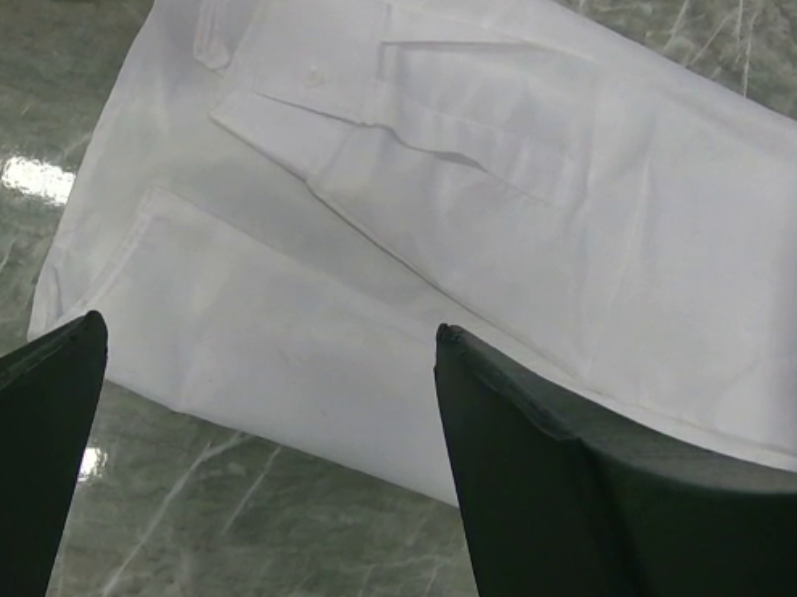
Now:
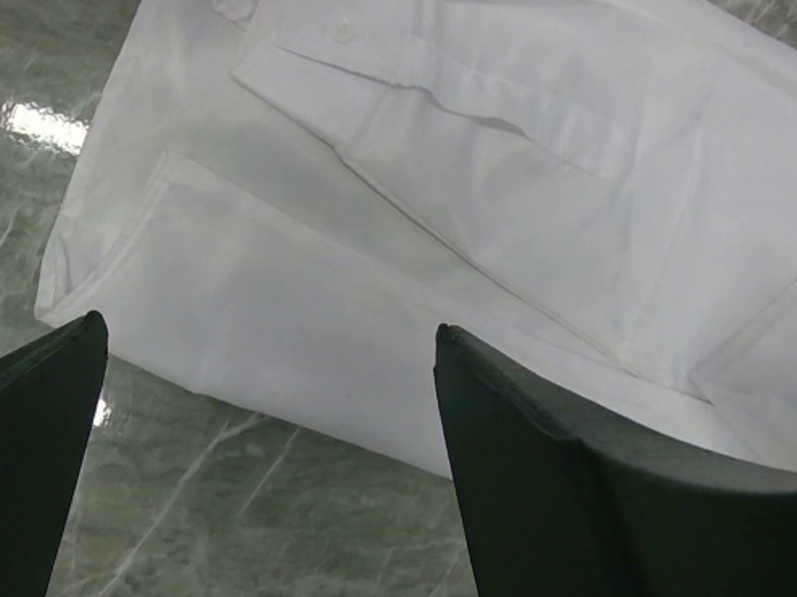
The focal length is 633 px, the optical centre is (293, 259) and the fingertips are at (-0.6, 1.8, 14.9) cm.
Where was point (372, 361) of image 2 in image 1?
[349, 381]
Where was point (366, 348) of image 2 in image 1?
[342, 368]
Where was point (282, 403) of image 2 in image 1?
[264, 421]
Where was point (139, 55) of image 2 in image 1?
[126, 101]
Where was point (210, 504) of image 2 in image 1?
[194, 522]
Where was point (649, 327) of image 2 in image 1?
[610, 346]
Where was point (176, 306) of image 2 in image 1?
[160, 330]
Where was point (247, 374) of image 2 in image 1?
[229, 393]
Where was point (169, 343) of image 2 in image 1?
[154, 364]
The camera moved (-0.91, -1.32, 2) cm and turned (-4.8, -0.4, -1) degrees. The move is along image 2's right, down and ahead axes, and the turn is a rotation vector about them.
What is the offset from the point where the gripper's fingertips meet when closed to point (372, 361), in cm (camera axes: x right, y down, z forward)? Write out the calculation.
Match in image 1: (349, 381)
Lens distortion: small
Corrected for the turn = (349, 381) rotated by (4.8, 0.4, 1) degrees = (351, 328)
Parallax in y = 328 - 361 = -33 px
Pixels from centre = 328 - 259 = 69 px
Depth = (focal length * move down - pixels from centre * move ahead) / parallax = (633 * (-1.32) - 69 * 2) / (-33) = (-835.56 - 138) / (-33) = -973.56 / (-33) = 29.5 cm
Right of the camera = (x - centre x) * depth / focal length = (372 - 293) * 29.5 / 633 = 3.7 cm
Down from the camera = (y - centre y) * depth / focal length = (361 - 259) * 29.5 / 633 = 4.8 cm
From the fingertips = (right, down, depth) - fingertips = (3.7, 4.8, 29.5) - (-0.6, 1.8, 14.9) = (4.3, 3.0, 14.6) cm
If I closed now, would that point be between the fingertips? no
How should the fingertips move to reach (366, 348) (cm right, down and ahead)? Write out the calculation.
Match in image 1: (342, 368)
Lens distortion: small
Corrected for the turn = (342, 368) rotated by (4.8, 0.4, 1) degrees = (344, 315)
Parallax in y = 315 - 348 = -33 px
Pixels from centre = 315 - 259 = 56 px
Depth = (focal length * move down - pixels from centre * move ahead) / parallax = (633 * (-1.32) - 56 * 2) / (-33) = (-835.56 - 112) / (-33) = -947.56 / (-33) = 28.7 cm
Right of the camera = (x - centre x) * depth / focal length = (366 - 293) * 28.7 / 633 = 3.3 cm
Down from the camera = (y - centre y) * depth / focal length = (348 - 259) * 28.7 / 633 = 4.0 cm
From the fingertips = (right, down, depth) - fingertips = (3.3, 4.0, 28.7) - (-0.6, 1.8, 14.9) = (3.9, 2.2, 13.8) cm
If I closed now, would that point be between the fingertips? no
